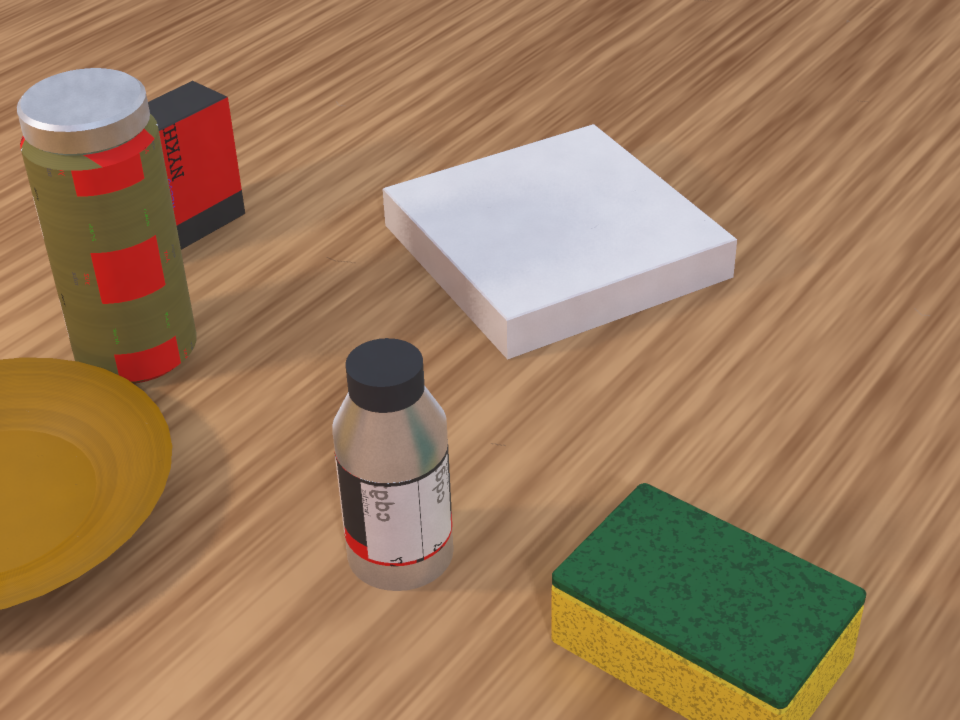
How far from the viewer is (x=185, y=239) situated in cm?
80.8

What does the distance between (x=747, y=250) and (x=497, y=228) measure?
0.458 feet

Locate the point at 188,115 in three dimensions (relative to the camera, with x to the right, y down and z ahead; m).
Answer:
(-0.155, -0.130, 0.774)

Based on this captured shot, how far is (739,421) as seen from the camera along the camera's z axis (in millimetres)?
686

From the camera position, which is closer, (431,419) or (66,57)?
(431,419)

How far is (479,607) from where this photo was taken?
1.968ft

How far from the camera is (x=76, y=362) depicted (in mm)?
703

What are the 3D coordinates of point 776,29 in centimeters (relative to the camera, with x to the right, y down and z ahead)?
(20.5, -22.8, 100.4)

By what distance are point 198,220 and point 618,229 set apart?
0.768ft

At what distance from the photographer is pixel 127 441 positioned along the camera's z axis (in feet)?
2.19

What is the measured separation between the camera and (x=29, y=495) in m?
0.65

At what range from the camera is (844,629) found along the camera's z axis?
1.774 ft

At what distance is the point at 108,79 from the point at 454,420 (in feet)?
0.73

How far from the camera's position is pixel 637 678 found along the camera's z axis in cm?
55.8

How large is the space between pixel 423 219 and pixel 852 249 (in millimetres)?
235

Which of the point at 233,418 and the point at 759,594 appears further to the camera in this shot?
the point at 233,418

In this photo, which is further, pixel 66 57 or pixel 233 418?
pixel 66 57
